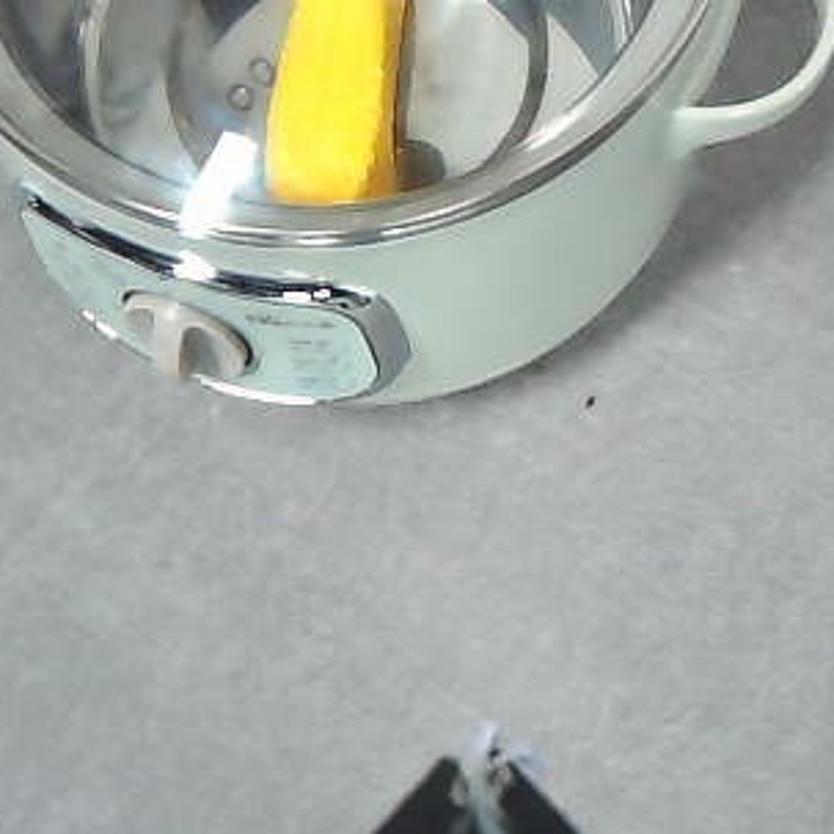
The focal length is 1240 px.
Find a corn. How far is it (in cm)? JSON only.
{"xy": [342, 45], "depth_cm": 38.6}
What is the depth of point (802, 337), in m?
0.458
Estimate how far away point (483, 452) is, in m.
0.450
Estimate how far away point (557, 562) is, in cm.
44.0
